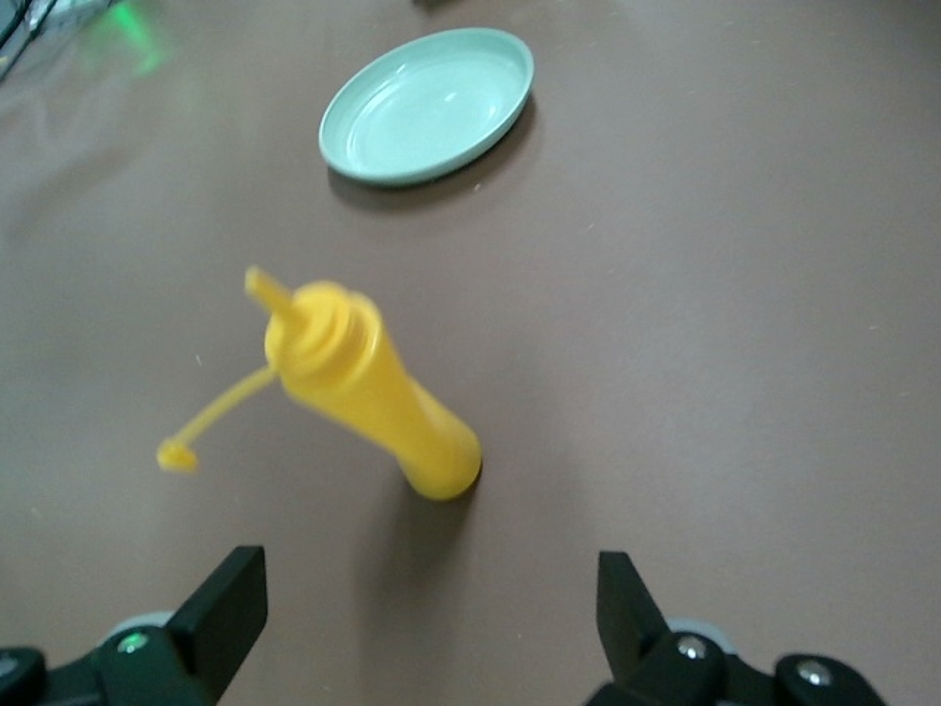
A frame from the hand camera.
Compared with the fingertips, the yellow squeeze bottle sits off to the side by 1.6 inches left.
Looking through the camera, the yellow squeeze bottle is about 8.3 inches away.
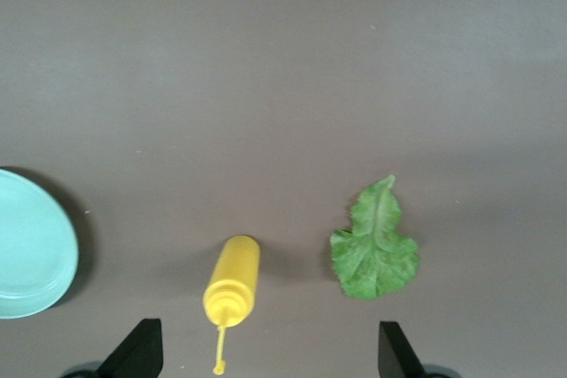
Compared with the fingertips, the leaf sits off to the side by 4.6 inches right.
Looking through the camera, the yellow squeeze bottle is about 13.6 inches away.
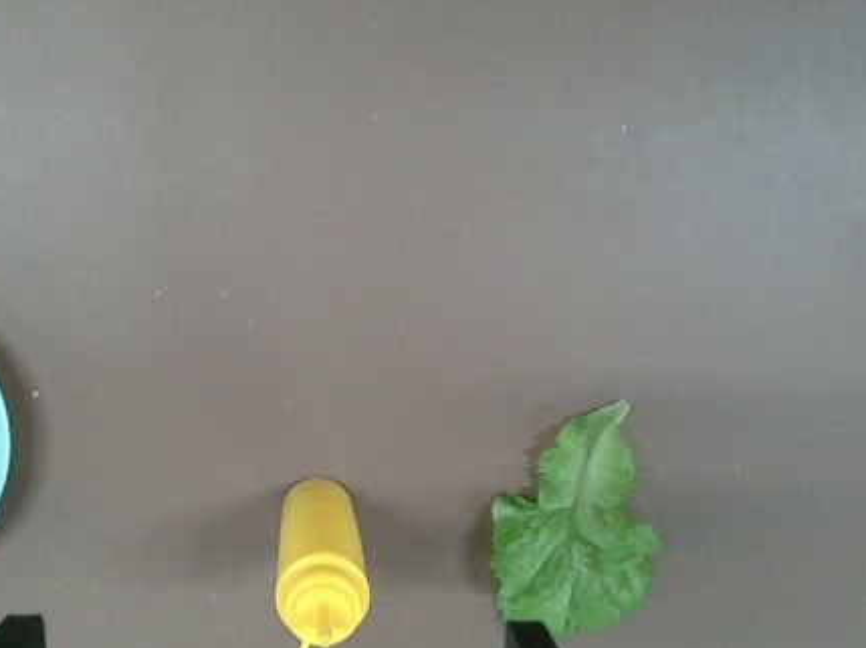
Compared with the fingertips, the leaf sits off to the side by 7.0 inches right.
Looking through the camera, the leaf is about 20.9 inches away.
